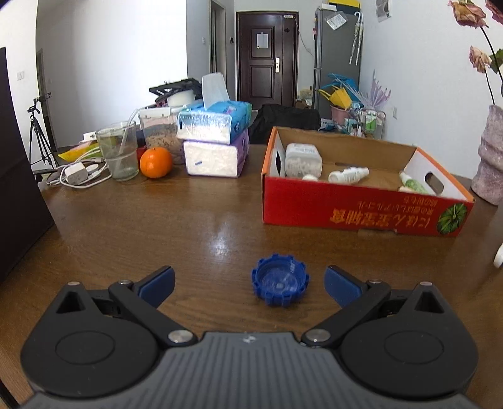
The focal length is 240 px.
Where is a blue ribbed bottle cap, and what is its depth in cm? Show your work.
Pixel: (279, 282)
Endpoints: (251, 279), (309, 281)
Span in the image = √((309 - 251)² + (281 - 279)²) = 58 px
Real span ≈ 5.4 cm
Distance from the camera = focal length × real span / span in the image = 240 × 5.4 / 58 = 22.3 cm
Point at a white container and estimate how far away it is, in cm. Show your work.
Pixel: (303, 160)
Endpoints: (285, 159), (322, 162)
Span in the image = √((322 - 285)² + (162 - 159)²) = 37 px
Real span ≈ 6.7 cm
Distance from the camera = focal length × real span / span in the image = 240 × 6.7 / 37 = 43.5 cm
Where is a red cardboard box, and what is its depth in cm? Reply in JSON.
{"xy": [362, 214], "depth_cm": 27.7}
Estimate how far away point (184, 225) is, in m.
0.311
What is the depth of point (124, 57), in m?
2.167
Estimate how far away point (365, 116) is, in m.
1.643
